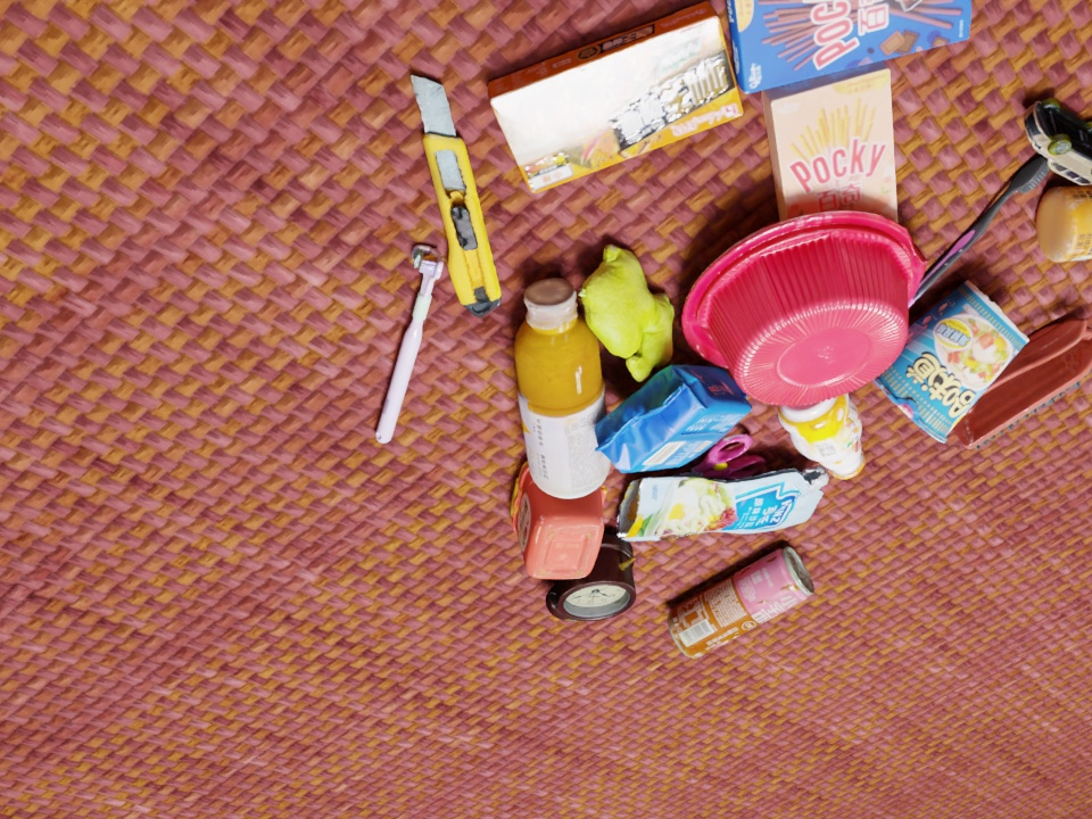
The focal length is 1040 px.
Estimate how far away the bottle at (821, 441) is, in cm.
91.0
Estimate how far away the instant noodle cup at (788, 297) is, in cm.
79.6
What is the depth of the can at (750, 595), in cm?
106.6
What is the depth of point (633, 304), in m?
0.77
